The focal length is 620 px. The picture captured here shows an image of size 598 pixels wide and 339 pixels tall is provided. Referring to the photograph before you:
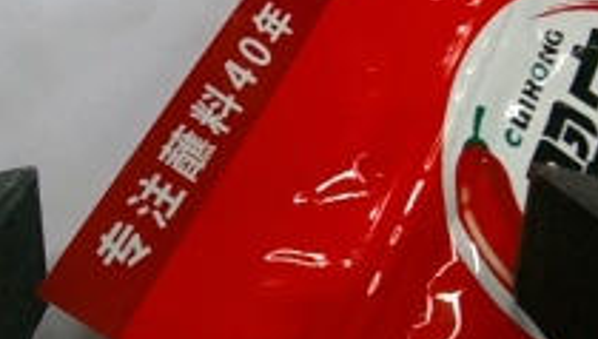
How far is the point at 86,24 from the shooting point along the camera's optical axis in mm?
134

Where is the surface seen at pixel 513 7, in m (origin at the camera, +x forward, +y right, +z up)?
(0.137, 0.045, 0.034)

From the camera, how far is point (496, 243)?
11.4 cm

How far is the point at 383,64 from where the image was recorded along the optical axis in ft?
0.40

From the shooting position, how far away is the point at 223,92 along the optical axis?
0.11 meters

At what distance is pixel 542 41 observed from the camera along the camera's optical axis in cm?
13.6

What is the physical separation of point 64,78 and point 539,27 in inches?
3.98

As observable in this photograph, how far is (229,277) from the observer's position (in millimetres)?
98

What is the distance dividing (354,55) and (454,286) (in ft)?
0.15

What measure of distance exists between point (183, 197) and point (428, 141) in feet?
0.16

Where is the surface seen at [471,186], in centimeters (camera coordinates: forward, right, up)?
(11.8, 3.1, -0.3)

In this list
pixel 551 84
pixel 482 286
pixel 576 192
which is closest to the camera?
pixel 576 192

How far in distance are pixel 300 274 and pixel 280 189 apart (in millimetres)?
15

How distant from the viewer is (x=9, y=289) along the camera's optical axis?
0.253ft

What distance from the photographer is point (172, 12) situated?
0.452 feet

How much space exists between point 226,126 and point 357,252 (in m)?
0.03

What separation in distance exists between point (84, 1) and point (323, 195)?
74 mm

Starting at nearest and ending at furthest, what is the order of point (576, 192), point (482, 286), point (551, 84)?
point (576, 192) < point (482, 286) < point (551, 84)

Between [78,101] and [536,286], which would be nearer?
[536,286]

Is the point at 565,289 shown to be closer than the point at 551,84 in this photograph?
Yes

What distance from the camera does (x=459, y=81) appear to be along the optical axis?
12.6 cm

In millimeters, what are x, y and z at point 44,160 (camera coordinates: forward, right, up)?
(117, -51, 2)

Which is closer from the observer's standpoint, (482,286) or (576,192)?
(576,192)
